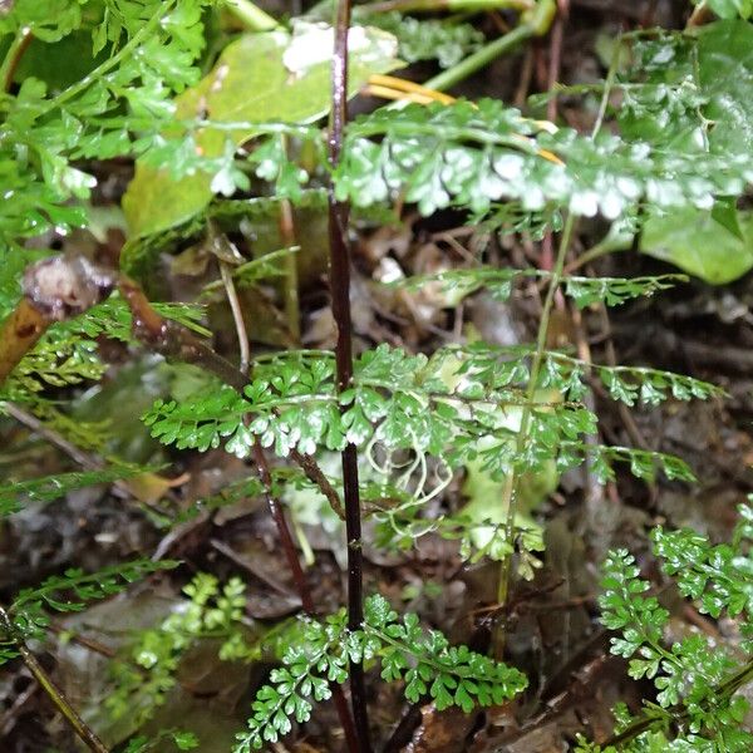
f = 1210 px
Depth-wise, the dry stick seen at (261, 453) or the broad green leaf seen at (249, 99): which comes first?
dry stick
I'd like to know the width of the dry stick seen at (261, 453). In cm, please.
0.3
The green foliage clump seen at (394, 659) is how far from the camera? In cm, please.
35.2
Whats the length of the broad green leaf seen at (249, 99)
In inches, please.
4.6
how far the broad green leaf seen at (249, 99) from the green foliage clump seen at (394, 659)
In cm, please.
22.6
